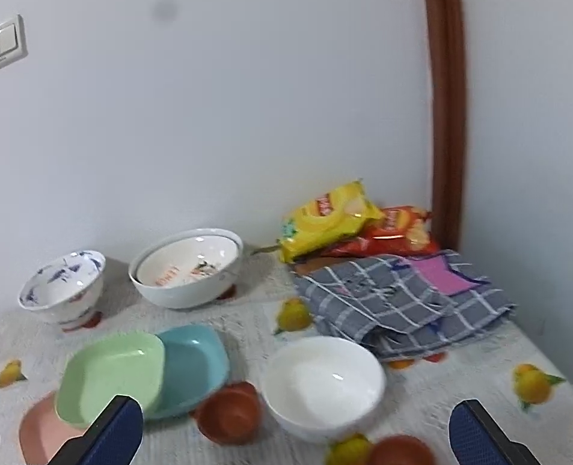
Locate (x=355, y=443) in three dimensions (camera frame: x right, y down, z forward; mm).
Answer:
(71, 212, 327)

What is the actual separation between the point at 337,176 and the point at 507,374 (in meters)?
0.481

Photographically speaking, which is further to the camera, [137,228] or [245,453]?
[137,228]

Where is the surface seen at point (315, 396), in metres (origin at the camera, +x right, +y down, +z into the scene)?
(0.033, 0.182, 0.384)

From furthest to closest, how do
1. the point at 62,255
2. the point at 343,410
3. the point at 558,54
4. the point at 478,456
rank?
the point at 62,255 → the point at 558,54 → the point at 343,410 → the point at 478,456

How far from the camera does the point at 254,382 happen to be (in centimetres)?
41.9

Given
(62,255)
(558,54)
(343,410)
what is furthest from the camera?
(62,255)

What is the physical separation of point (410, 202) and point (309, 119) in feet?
0.967

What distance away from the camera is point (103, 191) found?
2.049ft

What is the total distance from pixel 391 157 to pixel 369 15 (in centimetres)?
29.9

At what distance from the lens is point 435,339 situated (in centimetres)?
42.8

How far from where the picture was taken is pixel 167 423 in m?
0.370

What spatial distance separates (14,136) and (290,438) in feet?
2.225

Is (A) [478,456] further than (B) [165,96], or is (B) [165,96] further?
(B) [165,96]

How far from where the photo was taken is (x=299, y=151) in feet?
2.260

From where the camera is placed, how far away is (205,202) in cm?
68.3

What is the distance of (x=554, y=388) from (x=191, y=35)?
2.461ft

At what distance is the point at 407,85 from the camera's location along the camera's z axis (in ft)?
2.227

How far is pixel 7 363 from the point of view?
1.566 ft

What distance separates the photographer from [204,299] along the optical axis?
548 millimetres

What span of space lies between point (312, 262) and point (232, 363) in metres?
0.246

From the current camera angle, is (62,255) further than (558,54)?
Yes

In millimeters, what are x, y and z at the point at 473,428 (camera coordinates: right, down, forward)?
(53, 53, 83)
